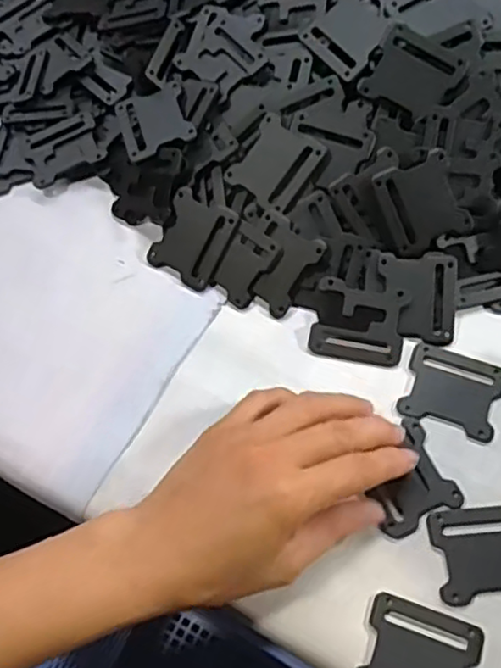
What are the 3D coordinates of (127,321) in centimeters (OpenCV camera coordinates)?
(-7.3, -0.7, 38.6)

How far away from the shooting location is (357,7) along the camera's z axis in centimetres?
39.7

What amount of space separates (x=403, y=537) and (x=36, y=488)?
0.193 m

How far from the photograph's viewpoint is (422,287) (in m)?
0.367

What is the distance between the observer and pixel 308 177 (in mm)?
381

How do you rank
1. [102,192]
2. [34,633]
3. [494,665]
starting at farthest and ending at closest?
[102,192], [494,665], [34,633]

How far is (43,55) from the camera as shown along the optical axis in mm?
460

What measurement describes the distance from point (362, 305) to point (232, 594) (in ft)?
0.557

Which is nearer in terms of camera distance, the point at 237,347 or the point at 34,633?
the point at 34,633

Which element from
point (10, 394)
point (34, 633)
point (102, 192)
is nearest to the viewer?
point (34, 633)

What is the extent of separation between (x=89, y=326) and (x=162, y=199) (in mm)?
87

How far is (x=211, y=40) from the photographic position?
41.8 centimetres

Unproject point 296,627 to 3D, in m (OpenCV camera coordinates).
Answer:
(0.022, 0.139, 0.309)

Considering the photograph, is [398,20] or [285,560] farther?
[398,20]

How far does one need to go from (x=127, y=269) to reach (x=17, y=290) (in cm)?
7.0

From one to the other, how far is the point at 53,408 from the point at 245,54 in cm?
24.5

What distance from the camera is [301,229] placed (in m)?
0.378

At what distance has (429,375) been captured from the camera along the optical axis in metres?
0.359

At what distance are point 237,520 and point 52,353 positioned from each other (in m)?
0.167

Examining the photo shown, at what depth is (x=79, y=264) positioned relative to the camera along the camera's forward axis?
1.329 ft

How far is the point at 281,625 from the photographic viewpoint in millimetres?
309

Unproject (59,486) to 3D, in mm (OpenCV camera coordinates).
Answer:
(-102, 81, 347)

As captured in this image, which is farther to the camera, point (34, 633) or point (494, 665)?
point (494, 665)
